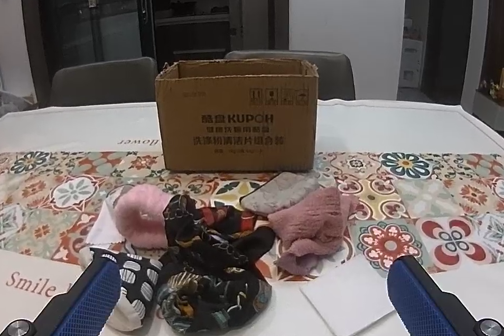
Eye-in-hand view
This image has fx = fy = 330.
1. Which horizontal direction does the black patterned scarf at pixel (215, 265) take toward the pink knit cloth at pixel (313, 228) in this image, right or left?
Right
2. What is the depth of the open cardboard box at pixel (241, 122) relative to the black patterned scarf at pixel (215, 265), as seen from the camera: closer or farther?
Farther
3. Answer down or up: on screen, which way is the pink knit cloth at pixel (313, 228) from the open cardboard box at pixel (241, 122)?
Down
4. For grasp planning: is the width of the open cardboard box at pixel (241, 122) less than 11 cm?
Nope
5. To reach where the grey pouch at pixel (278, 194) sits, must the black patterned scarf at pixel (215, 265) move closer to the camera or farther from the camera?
Farther
